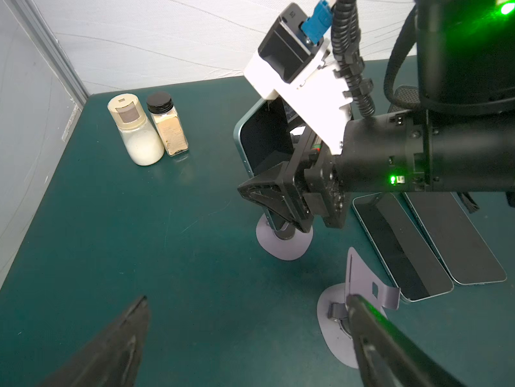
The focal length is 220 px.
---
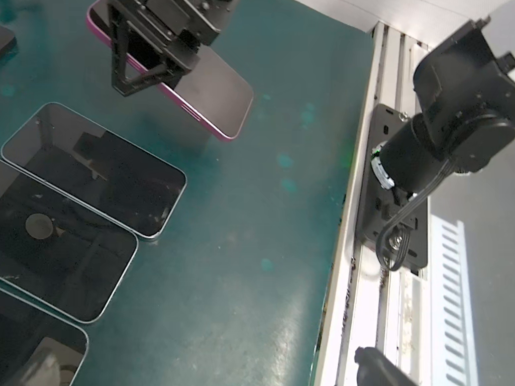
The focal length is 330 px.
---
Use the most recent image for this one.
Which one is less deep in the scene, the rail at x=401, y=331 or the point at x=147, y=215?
The point at x=147, y=215.
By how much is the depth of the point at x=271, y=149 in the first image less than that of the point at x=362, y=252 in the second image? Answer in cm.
11.3 cm.
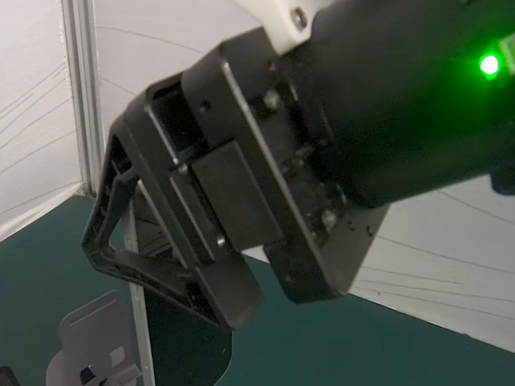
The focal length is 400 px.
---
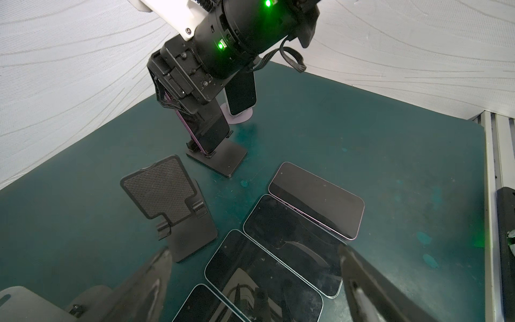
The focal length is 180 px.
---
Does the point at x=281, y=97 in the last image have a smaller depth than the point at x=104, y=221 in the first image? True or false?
False.
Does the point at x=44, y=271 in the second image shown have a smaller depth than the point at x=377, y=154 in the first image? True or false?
False.
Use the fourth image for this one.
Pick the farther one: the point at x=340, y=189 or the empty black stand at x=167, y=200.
The point at x=340, y=189.
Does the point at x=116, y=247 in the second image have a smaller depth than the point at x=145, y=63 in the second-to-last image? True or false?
True.
